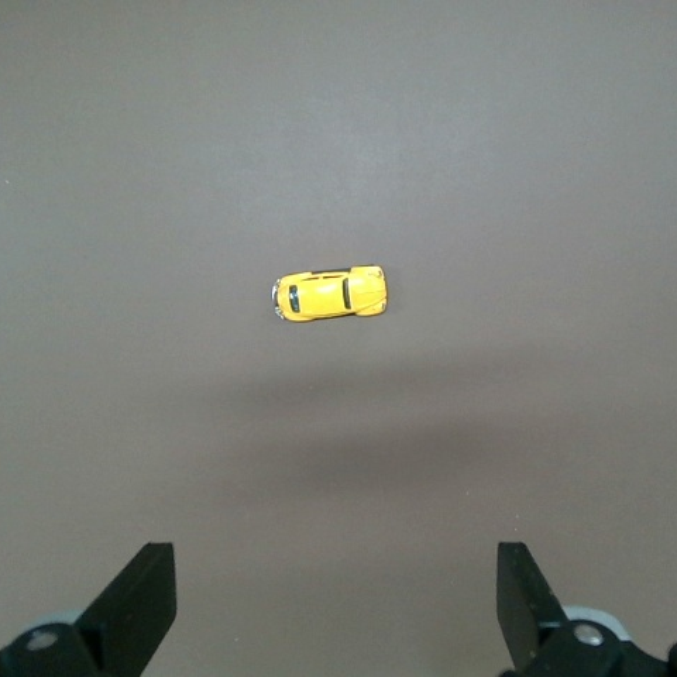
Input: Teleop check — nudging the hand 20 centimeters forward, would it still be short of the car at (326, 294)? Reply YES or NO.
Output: YES.
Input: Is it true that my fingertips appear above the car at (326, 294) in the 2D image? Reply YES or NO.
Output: NO.
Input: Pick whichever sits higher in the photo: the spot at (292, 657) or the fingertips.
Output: The fingertips.
